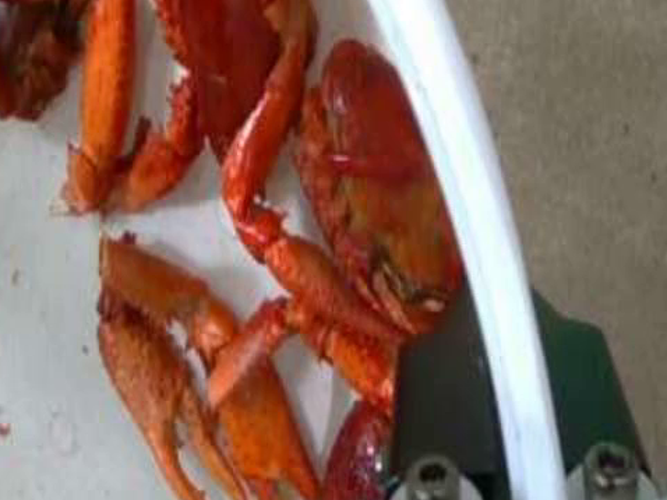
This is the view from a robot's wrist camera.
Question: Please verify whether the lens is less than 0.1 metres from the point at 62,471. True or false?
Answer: false

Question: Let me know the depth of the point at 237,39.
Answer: about 0.160 metres

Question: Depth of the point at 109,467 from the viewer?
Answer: about 0.209 metres

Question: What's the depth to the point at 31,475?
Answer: about 0.217 metres

